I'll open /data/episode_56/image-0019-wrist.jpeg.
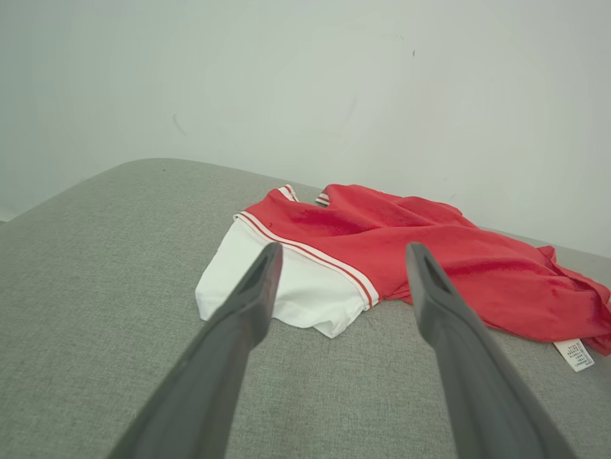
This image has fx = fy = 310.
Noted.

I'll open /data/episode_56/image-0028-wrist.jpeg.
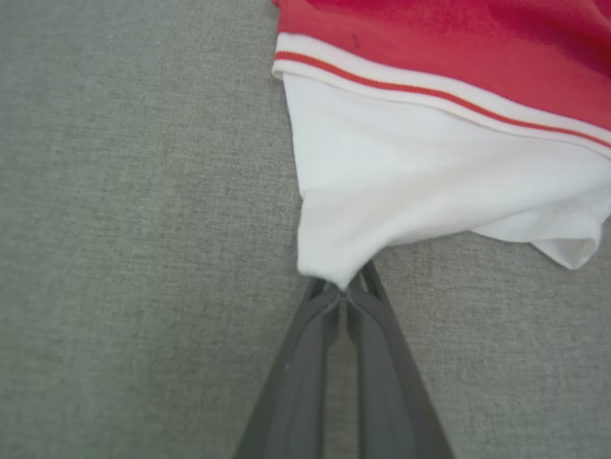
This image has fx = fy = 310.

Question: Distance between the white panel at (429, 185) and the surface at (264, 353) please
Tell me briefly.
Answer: roughly 7.5 cm

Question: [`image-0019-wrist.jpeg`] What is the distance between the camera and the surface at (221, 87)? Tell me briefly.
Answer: 56.4 cm.

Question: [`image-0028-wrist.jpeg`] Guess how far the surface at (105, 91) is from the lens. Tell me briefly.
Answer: Somewhere near 12.3 cm.

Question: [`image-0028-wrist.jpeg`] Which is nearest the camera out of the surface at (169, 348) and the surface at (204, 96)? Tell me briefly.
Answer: The surface at (169, 348).

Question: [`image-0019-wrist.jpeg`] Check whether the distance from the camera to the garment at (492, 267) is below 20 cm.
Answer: No.

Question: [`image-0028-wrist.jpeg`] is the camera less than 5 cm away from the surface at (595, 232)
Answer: No.

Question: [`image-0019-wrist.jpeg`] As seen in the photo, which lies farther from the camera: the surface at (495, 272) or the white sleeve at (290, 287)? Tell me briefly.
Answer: Farther: the surface at (495, 272)

